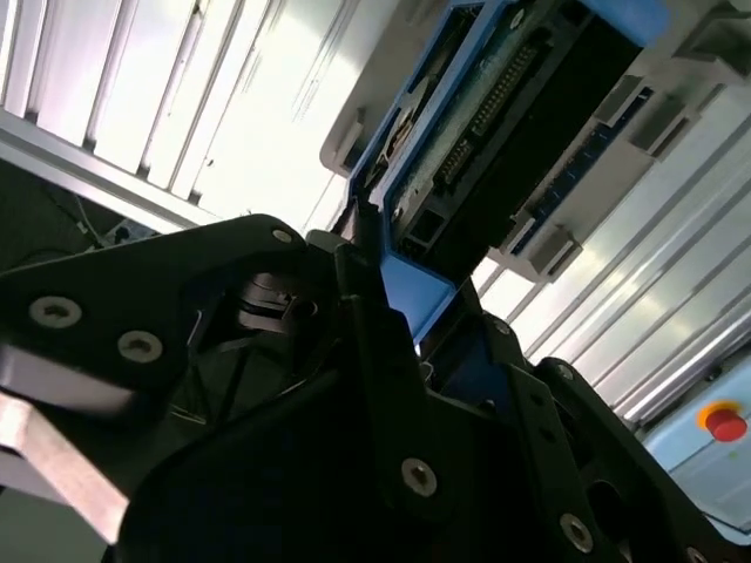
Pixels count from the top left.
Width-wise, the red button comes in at 2.9 cm.
